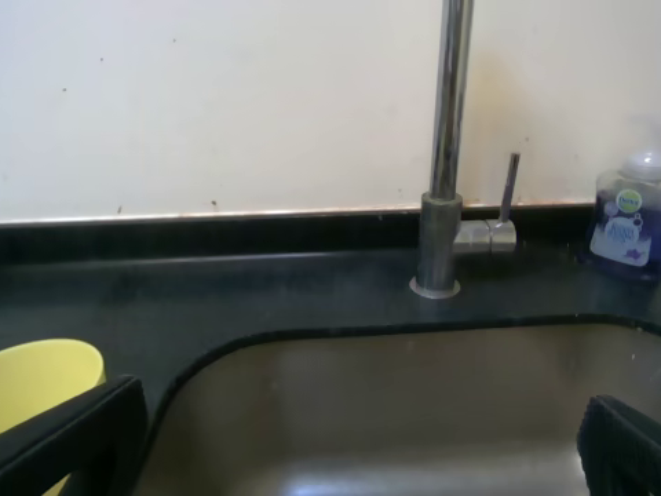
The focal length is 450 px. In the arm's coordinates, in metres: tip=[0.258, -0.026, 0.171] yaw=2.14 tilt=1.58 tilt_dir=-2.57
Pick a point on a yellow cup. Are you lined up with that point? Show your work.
Yellow cup: at (39, 372)
Where the gripper would land, going straight down: below the picture
Gap right in the picture ≈ -0.180 m
Gap up in the picture ≈ 0.108 m
Picture right, in the arm's axes = (cos(yaw), sin(yaw)) = (cos(2.14), sin(2.14)) = (-0.539, 0.842)
Picture up, in the arm's axes = (-sin(yaw), cos(yaw)) = (-0.842, -0.539)
Move = gap right × picture right + gap up × picture up = -0.180 × (-0.539, 0.842) + 0.108 × (-0.842, -0.539) = (0.006, -0.210) m
Target = tip + move = (0.258, -0.026) + (0.006, -0.210) = (0.264, -0.236) m
Distance to move = √(0.006² + (-0.210)²) = 0.210 m
Lined up (within 0.02 m)? 0.210 ≥ 0.02, so no
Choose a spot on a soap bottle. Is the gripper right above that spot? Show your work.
Soap bottle: at (642, 197)
Where the gripper would land, going straight down: below the picture
Gap right in the picture ≈ 0.264 m
Gap up in the picture ≈ 0.352 m
Picture right, in the arm's axes = (cos(yaw), sin(yaw)) = (cos(2.14), sin(2.14)) = (-0.539, 0.842)
Picture up, in the arm's axes = (-sin(yaw), cos(yaw)) = (-0.842, -0.539)
Move = gap right × picture right + gap up × picture up = 0.264 × (-0.539, 0.842) + 0.352 × (-0.842, -0.539) = (-0.439, 0.033) m
Target = tip + move = (0.258, -0.026) + (-0.439, 0.033) = (-0.181, 0.007) m
Distance to move = √((-0.439)² + 0.033²) = 0.440 m
Lined up (within 0.02 m)? 0.440 ≥ 0.02, so no
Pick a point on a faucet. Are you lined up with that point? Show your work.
Faucet: at (452, 236)
Where the gripper would land, going straight down: below the picture
Gap right in the picture ≈ 0.069 m
Gap up in the picture ≈ 0.295 m
Picture right, in the arm's axes = (cos(yaw), sin(yaw)) = (cos(2.14), sin(2.14)) = (-0.539, 0.842)
Picture up, in the arm's axes = (-sin(yaw), cos(yaw)) = (-0.842, -0.539)
Move = gap right × picture right + gap up × picture up = 0.069 × (-0.539, 0.842) + 0.295 × (-0.842, -0.539) = (-0.286, -0.101) m
Target = tip + move = (0.258, -0.026) + (-0.286, -0.101) = (-0.028, -0.127) m
Distance to move = √((-0.286)² + (-0.101)²) = 0.303 m
Lined up (within 0.02 m)? 0.303 ≥ 0.02, so no
